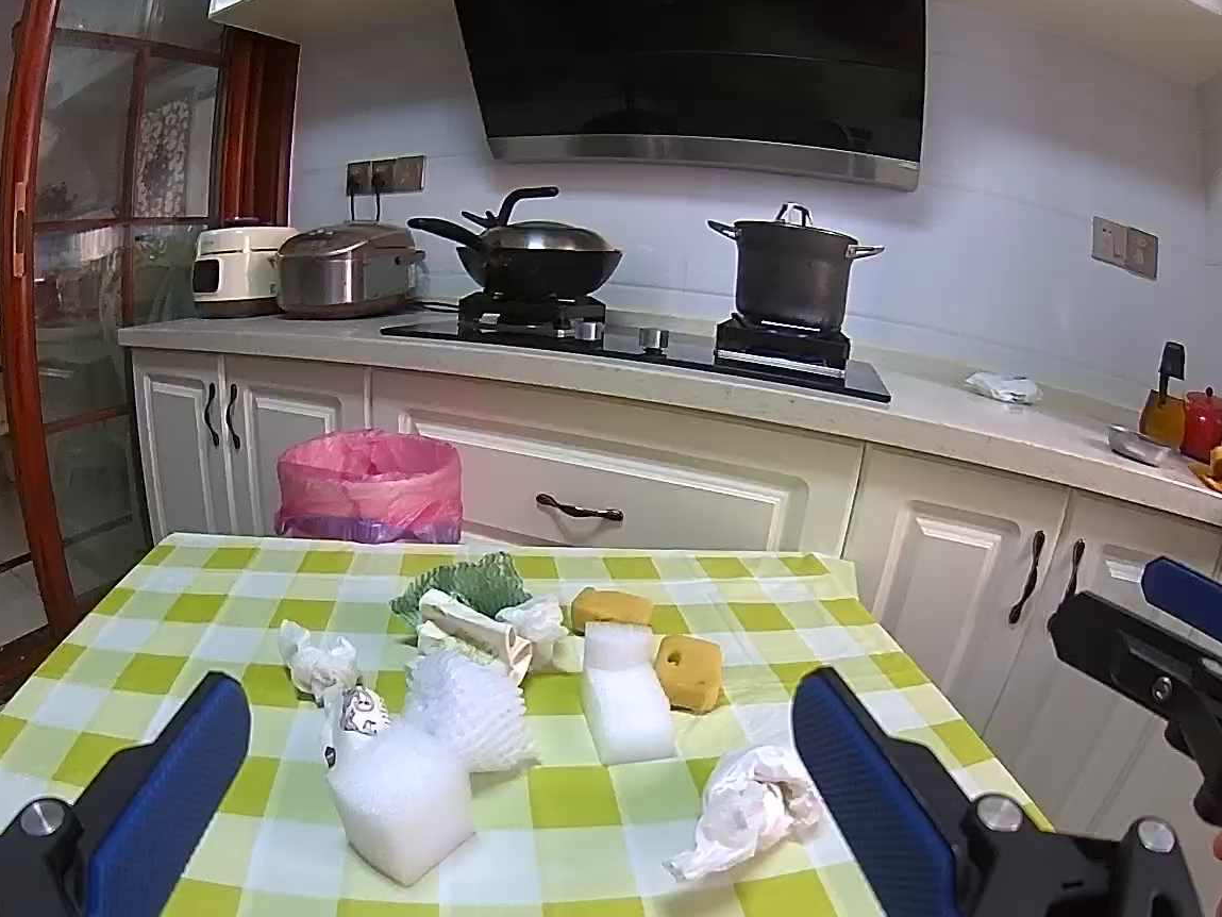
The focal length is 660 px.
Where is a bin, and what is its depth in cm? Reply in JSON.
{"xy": [371, 483], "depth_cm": 74.1}
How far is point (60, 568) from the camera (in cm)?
135.1
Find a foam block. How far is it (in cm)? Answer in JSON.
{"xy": [401, 794], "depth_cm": 31.1}
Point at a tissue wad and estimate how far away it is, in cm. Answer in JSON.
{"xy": [318, 663], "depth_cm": 46.0}
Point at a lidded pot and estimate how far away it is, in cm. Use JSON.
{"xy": [790, 269], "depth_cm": 88.3}
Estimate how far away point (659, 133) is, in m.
1.119
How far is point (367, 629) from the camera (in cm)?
57.5
